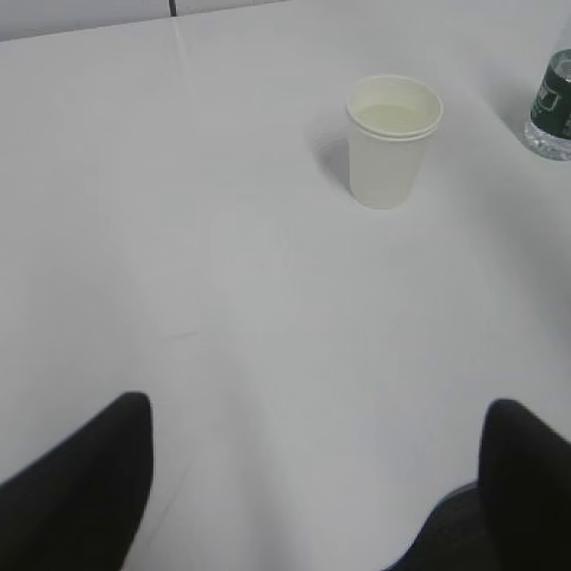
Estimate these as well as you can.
the paper cup at (395, 112) aperture needed: 5.7 centimeters.
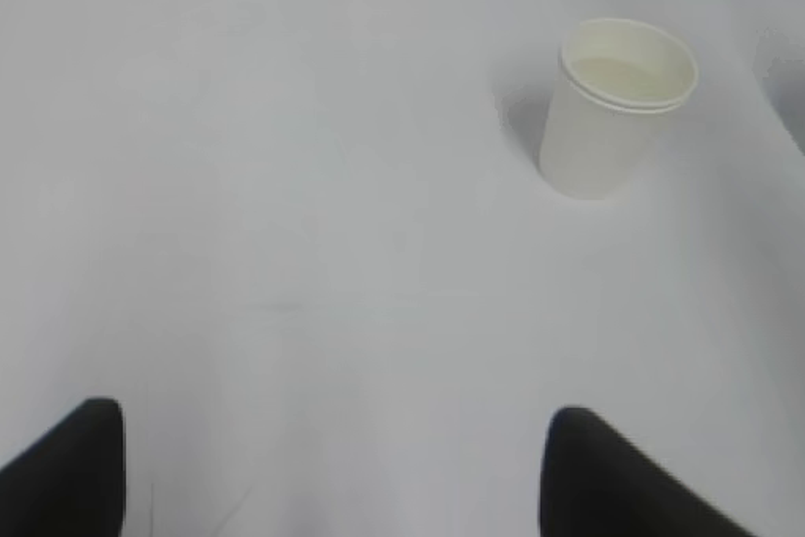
the cup at (627, 74) aperture needed: 6.0 centimeters.
